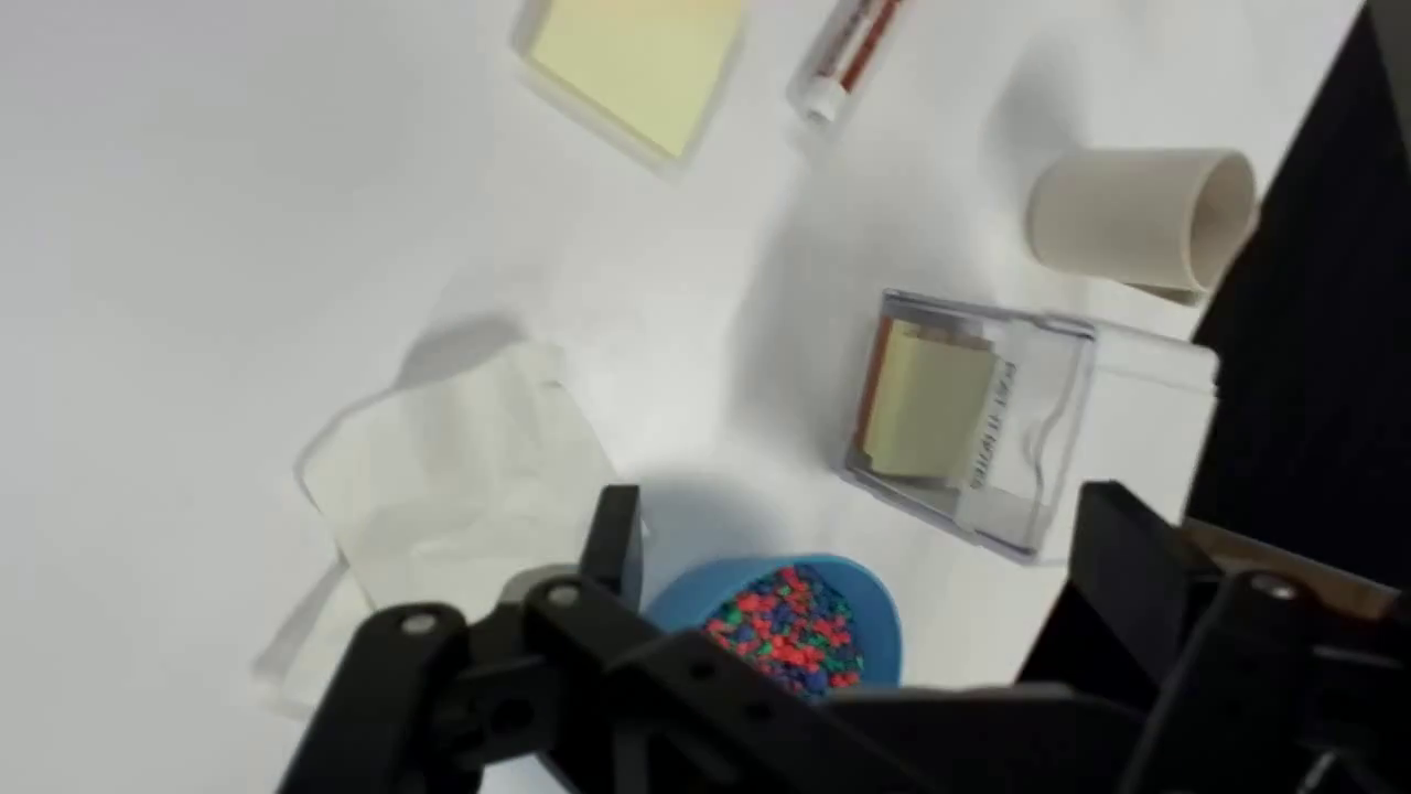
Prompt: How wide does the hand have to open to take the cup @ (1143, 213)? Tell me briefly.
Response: About 0.079 metres across.

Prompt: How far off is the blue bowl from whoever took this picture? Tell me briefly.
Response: About 0.393 metres from the camera.

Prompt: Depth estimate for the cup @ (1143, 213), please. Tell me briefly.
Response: Close to 0.452 metres.

